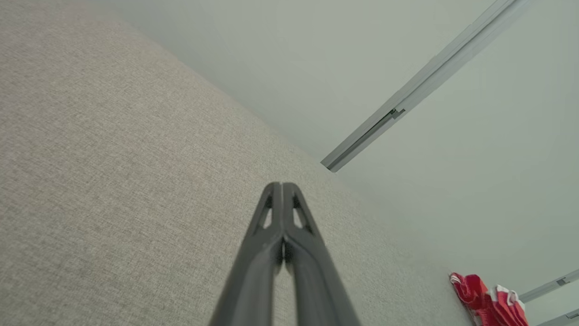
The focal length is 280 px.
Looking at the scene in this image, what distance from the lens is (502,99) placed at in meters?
0.689

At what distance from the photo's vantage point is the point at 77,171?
0.187 meters

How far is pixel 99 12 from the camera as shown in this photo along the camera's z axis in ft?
1.157

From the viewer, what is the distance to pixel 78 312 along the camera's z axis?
0.146 metres

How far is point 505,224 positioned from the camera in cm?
90.9

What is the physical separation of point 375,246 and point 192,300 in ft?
0.927

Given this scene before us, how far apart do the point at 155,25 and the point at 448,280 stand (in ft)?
2.561

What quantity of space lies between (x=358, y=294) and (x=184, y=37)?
0.602 meters

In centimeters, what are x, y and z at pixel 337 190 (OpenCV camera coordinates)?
(7.5, 4.3, 44.4)

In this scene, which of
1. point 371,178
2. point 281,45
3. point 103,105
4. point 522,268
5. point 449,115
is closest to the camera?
point 103,105

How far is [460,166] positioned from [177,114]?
785 millimetres

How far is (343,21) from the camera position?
0.593 meters

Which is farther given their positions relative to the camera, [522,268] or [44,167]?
[522,268]

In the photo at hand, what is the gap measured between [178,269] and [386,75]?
62.3 centimetres

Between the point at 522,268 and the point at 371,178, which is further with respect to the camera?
the point at 522,268

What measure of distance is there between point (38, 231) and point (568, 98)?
39.31 inches

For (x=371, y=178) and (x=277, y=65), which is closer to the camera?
(x=277, y=65)

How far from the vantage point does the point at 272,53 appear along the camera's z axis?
635 mm

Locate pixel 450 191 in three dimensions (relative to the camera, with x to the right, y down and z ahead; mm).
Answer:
(480, 87, 854)

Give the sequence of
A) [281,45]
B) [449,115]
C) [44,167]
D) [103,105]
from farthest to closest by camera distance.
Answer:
1. [449,115]
2. [281,45]
3. [103,105]
4. [44,167]

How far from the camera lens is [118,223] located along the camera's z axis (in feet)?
0.604

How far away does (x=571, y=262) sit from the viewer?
0.985 m

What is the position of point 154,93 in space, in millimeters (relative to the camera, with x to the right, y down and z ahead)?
(-146, -75, 301)
